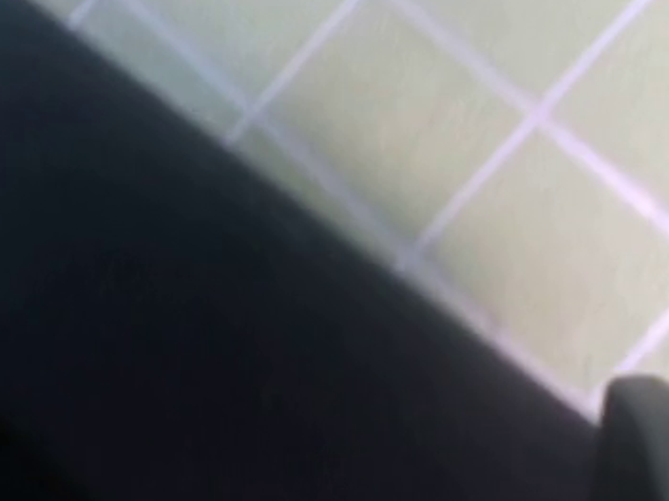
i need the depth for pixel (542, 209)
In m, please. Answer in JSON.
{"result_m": 0.244}

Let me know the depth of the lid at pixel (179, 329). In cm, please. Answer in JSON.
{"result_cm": 20.6}

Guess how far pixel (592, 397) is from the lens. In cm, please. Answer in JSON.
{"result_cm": 23.8}

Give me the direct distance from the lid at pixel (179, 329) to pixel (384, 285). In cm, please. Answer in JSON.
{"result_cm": 3.8}

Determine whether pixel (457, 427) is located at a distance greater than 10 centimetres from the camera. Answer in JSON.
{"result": true}

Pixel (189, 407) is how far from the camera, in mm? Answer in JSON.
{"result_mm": 206}

